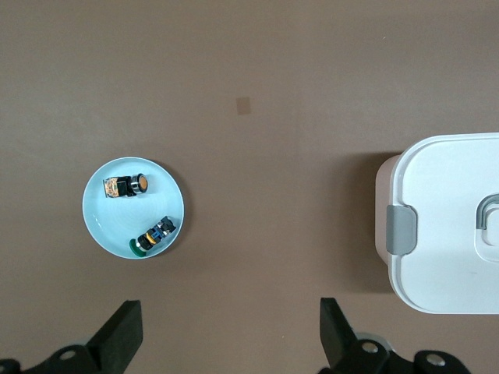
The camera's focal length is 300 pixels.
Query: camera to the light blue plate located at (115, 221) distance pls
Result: 55.8 cm
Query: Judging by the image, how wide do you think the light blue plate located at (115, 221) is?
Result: 18.6 cm
